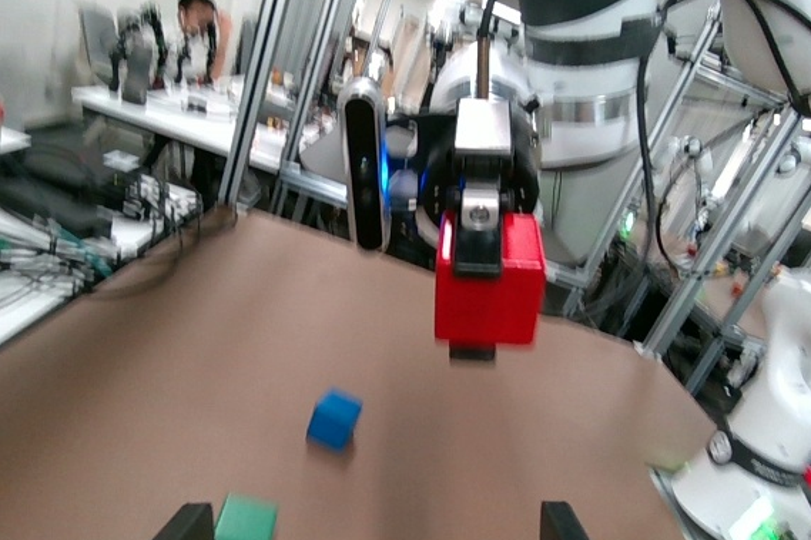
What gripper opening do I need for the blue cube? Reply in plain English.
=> For the blue cube, the width is 5.3 centimeters.
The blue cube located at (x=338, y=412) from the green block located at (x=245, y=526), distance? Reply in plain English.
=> In the real scene, the blue cube located at (x=338, y=412) and the green block located at (x=245, y=526) are separated by 21.4 centimeters, point to point.
